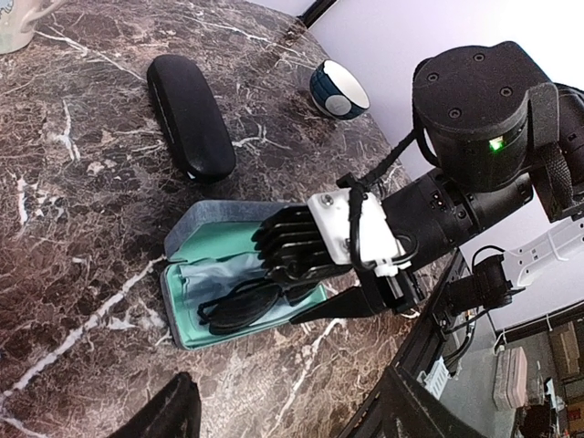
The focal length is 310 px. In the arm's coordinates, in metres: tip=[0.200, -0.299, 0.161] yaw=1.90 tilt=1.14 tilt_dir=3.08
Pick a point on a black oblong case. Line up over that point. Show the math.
Black oblong case: pixel (187, 111)
Spot straight below the gripper: (157, 386)
Gap right in the picture ≈ -0.030 m (as if seen from straight overhead; perspective puts the point's pixel right of the landing spot)
Gap up in the picture ≈ 0.233 m
Picture right, in the arm's axes = (cos(yaw), sin(yaw)) = (cos(1.90), sin(1.90)) = (-0.323, 0.946)
Picture up, in the arm's axes = (-sin(yaw), cos(yaw)) = (-0.946, -0.323)
Move = gap right × picture right + gap up × picture up = -0.030 × (-0.323, 0.946) + 0.233 × (-0.946, -0.323) = (-0.211, -0.104) m
Goal = tip + move = (0.200, -0.299) + (-0.211, -0.104) = (-0.011, -0.403) m
Length of the move = √((-0.211)² + (-0.104)²) = 0.235 m
Lined up before moving (within 0.02 m)? 0.235 ≥ 0.02, so no
